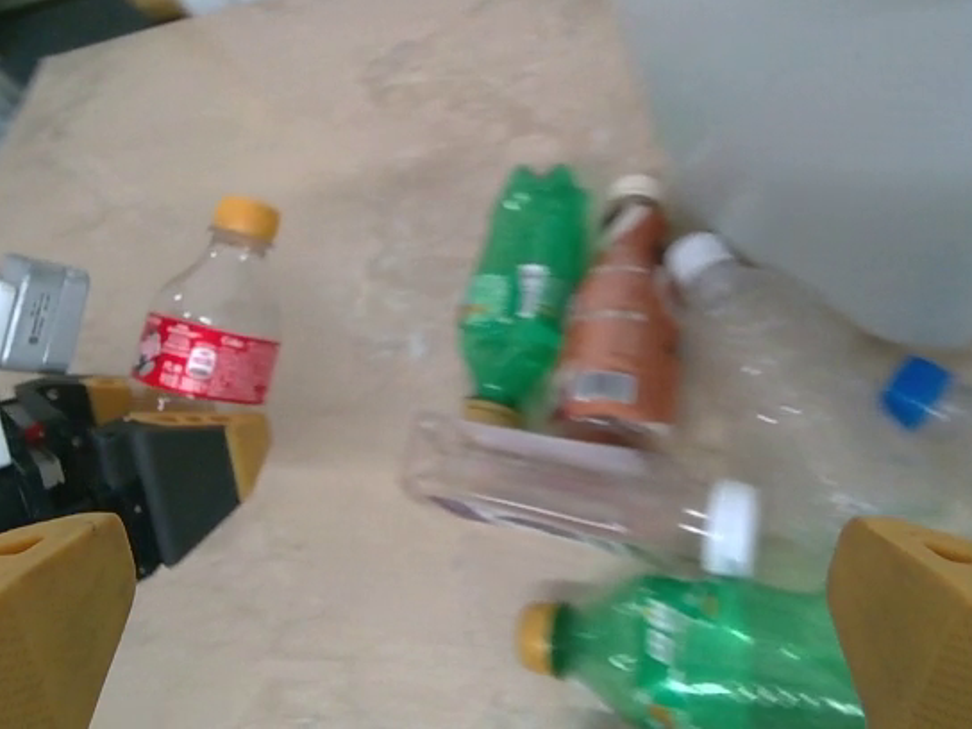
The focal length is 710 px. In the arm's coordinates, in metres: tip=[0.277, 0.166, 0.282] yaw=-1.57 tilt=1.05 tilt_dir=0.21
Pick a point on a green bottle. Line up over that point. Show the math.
Green bottle: pixel (715, 653)
Spot straight below the gripper: (680, 662)
Offset right in the picture ~ 0.014 m
Offset up in the picture ~ 0.002 m
Picture right, in the arm's axes = (cos(yaw), sin(yaw)) = (cos(-1.57), sin(-1.57)) = (0.001, -1.000)
Picture up, in the arm's axes = (-sin(yaw), cos(yaw)) = (1.000, 0.001)
Move = offset right * picture right + offset up * picture up = 0.014 * (0.001, -1.000) + 0.002 * (1.000, 0.001) = (0.002, -0.014) m
Goal = tip + move = (0.277, 0.166) + (0.002, -0.014) = (0.279, 0.152) m
Length of the move = sqrt(0.002**2 + (-0.014)**2) = 0.014 m
Lined up already (within 0.02 m)? 0.014 < 0.02, so yes
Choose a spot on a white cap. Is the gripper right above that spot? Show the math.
White cap: pixel (735, 506)
Spot straight below the gripper: (680, 662)
Offset right in the picture ~ 0.030 m
Offset up in the picture ~ 0.056 m
Picture right, in the arm's axes = (cos(yaw), sin(yaw)) = (cos(-1.57), sin(-1.57)) = (0.001, -1.000)
Picture up, in the arm's axes = (-sin(yaw), cos(yaw)) = (1.000, 0.001)
Move = offset right * picture right + offset up * picture up = 0.030 * (0.001, -1.000) + 0.056 * (1.000, 0.001) = (0.056, -0.030) m
Goal = tip + move = (0.277, 0.166) + (0.056, -0.030) = (0.333, 0.136) m
Length of the move = sqrt(0.056**2 + (-0.030)**2) = 0.064 m
Lined up (within 0.02 m)? 0.064 >= 0.02, so no
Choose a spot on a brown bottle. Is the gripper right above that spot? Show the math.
Brown bottle: pixel (619, 367)
Spot straight below the gripper: (680, 662)
Offset right in the picture ~ -0.009 m
Offset up in the picture ~ 0.120 m
Picture right, in the arm's axes = (cos(yaw), sin(yaw)) = (cos(-1.57), sin(-1.57)) = (0.001, -1.000)
Picture up, in the arm's axes = (-sin(yaw), cos(yaw)) = (1.000, 0.001)
Move = offset right * picture right + offset up * picture up = -0.009 * (0.001, -1.000) + 0.120 * (1.000, 0.001) = (0.120, 0.009) m
Goal = tip + move = (0.277, 0.166) + (0.120, 0.009) = (0.397, 0.175) m
Length of the move = sqrt(0.120**2 + 0.009**2) = 0.120 m
Lined up (within 0.02 m)? 0.120 >= 0.02, so no
